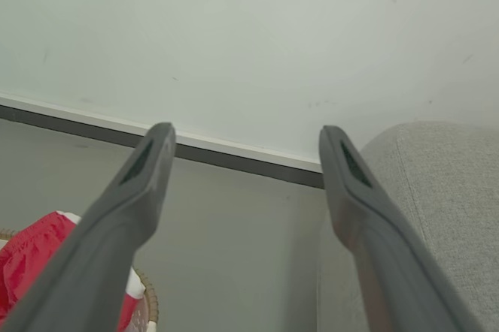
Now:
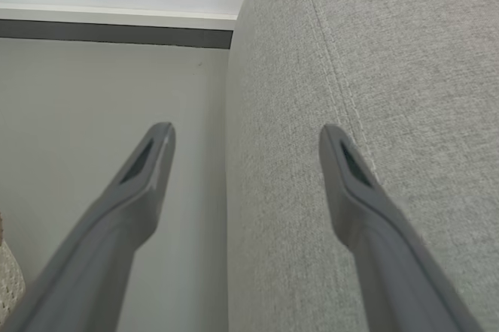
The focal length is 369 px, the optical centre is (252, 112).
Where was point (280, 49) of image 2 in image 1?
hidden
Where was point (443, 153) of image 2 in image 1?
[495, 316]
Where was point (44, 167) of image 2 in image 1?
[161, 264]
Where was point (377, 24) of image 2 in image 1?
[455, 220]
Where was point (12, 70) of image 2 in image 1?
hidden
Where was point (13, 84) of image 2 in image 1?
hidden
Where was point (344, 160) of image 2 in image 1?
on the gripper
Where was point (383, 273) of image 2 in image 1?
on the gripper
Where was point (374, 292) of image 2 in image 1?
on the gripper
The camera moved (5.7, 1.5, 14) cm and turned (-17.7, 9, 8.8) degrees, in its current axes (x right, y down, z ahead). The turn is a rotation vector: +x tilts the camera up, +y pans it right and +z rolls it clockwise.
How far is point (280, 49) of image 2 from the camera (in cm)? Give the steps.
In image 1: hidden, so can't triangulate
Estimated depth ~ 23.3 cm
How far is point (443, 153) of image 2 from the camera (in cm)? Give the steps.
In image 1: (495, 316)
Lens distortion: too large to triangulate
Estimated depth ~ 14.2 cm
